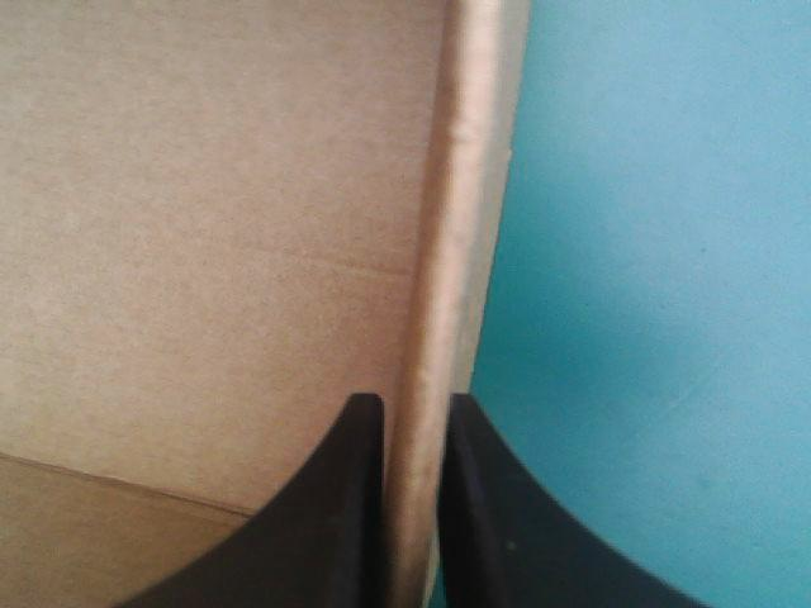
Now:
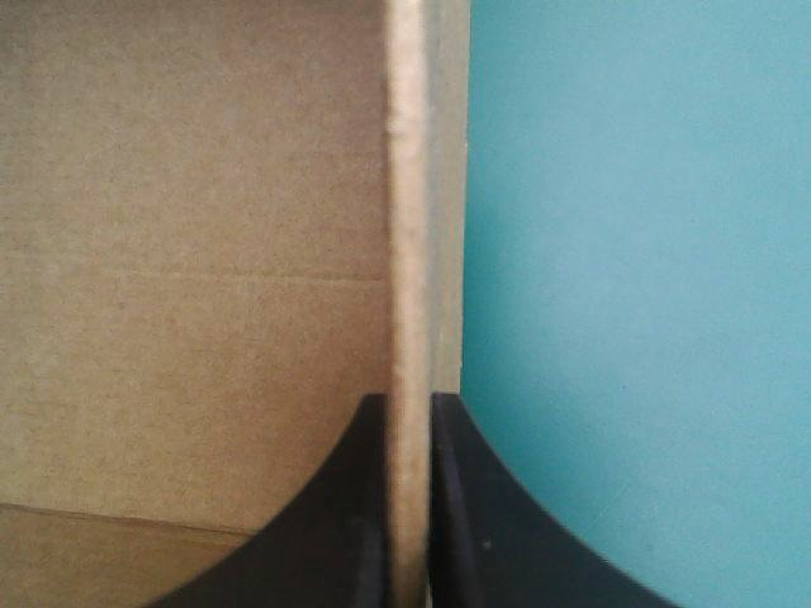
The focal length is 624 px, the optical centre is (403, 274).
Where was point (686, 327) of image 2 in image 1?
[791, 150]
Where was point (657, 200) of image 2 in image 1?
out of view
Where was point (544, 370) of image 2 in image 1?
[543, 219]
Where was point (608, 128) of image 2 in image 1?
out of view
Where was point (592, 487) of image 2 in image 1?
[602, 395]
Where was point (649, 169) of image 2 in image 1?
out of view
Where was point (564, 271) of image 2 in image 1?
[592, 50]
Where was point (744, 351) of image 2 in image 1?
out of view
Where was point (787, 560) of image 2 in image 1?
out of view
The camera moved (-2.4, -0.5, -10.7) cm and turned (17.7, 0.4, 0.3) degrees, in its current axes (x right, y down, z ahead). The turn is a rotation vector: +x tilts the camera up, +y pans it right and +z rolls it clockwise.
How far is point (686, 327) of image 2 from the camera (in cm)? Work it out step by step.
Match in image 1: (791, 150)
Lens distortion: small
With the camera's turn undone = (791, 150) rotated by (-17.7, -0.4, -0.3) degrees = (780, 343)
Shift in x = 780 − 686 = 94 px
Pixels from centre = 780 − 403 = 377 px
Depth = (focal length × move right − pixels from centre × move ahead) ÷ shift = (624 × (-2.4) − 377 × (-10.7)) ÷ 94 = (-1497.6 − (-4033.9)) ÷ 94 = 2536.3 ÷ 94 = 27.0 cm
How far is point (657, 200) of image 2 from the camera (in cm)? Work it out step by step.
Match in image 1: out of view, so can't triangulate
Depth ≈ 27.7 cm
